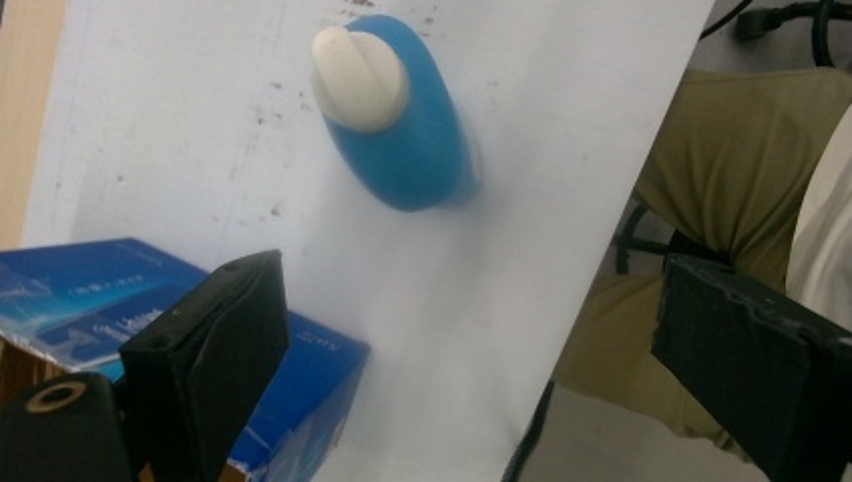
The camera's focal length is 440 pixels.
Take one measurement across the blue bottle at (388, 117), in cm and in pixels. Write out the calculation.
Physical size ~ 4.9 cm
Opposite edges: (334, 139), (446, 94)
Apparent size = sqrt((446 - 334)**2 + (139 - 94)**2) = 121 px
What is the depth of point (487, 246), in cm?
33.9
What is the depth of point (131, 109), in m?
0.383
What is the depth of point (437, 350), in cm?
35.5
